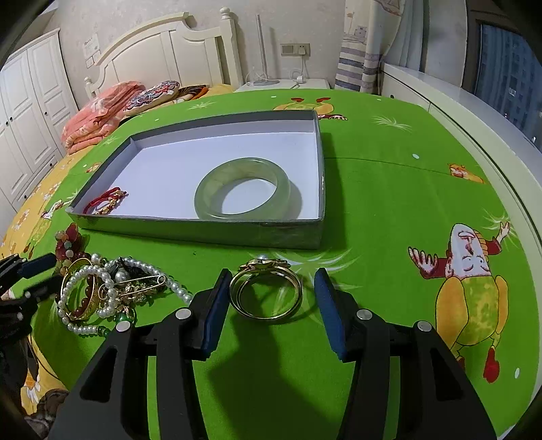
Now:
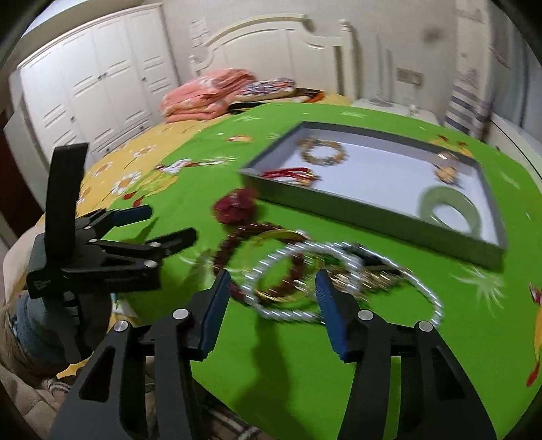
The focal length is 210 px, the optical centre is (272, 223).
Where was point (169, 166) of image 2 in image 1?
[48, 212]
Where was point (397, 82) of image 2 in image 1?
[282, 57]
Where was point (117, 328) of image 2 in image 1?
on the gripper
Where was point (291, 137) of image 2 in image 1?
[118, 157]
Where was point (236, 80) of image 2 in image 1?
[125, 94]
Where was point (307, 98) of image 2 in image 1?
[190, 96]
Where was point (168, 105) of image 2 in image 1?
[67, 136]
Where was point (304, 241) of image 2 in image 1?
[97, 263]
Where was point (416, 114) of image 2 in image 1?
[303, 84]
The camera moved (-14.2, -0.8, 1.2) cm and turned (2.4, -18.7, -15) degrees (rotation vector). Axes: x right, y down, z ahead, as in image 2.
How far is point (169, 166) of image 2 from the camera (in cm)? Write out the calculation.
Same point in image 1: (48, 212)
Lens distortion: too large to triangulate
Estimated depth: about 36.0 cm
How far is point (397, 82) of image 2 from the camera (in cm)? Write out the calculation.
Same point in image 1: (282, 57)
Lens distortion: too large to triangulate
Estimated depth: about 88.6 cm
